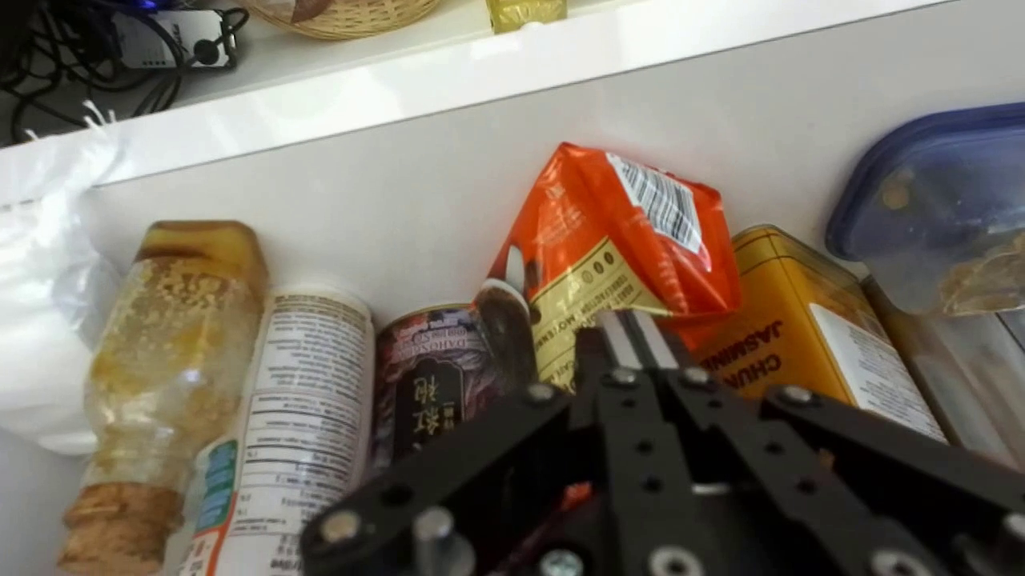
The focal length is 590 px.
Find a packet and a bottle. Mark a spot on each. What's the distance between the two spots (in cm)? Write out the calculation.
Packet: pixel (617, 242), depth ≈ 19.8 cm
Bottle: pixel (169, 369), depth ≈ 19.1 cm
Gap in the image plane ≈ 15.3 cm
Depth gap = 19.8 - 19.1 = 0.7 cm
Total distance = √(gap in the image plane² + depth gap²) = √(15.3² + 0.7²) = 15.3 cm
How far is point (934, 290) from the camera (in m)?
0.211
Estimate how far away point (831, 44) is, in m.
0.184
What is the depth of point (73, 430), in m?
0.259
